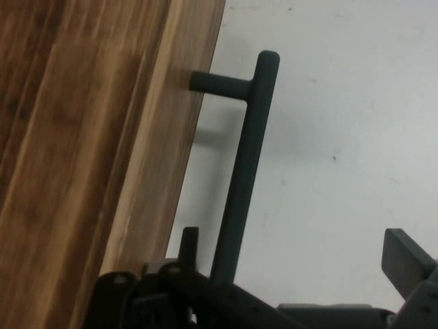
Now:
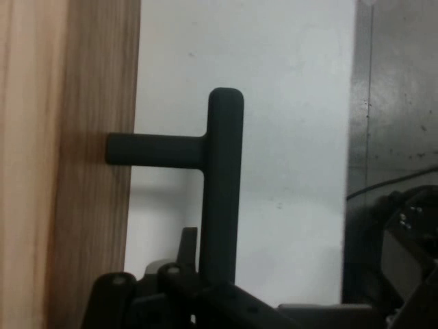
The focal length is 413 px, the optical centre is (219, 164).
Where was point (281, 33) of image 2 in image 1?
out of view
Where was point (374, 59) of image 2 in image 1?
out of view
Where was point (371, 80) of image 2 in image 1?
out of view
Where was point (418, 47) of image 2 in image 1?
out of view
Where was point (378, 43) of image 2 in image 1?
out of view
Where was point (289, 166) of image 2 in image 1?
out of view
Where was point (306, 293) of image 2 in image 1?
out of view
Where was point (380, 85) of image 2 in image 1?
out of view
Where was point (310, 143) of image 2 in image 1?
out of view
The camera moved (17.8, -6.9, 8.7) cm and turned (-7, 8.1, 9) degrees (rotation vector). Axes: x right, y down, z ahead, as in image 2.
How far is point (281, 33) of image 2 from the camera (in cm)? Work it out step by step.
Match in image 1: out of view, so can't triangulate
Depth by eye: about 25.2 cm
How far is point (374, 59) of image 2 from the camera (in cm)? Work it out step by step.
Match in image 1: out of view, so can't triangulate
Depth by eye: about 83.3 cm
